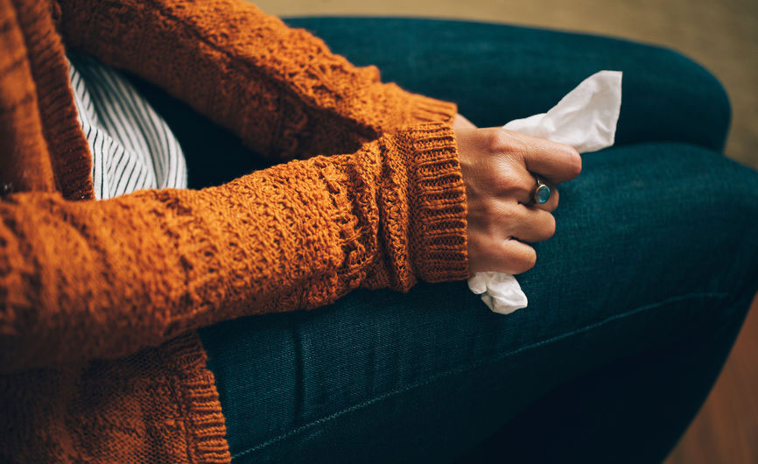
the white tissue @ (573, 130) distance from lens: 34 centimeters
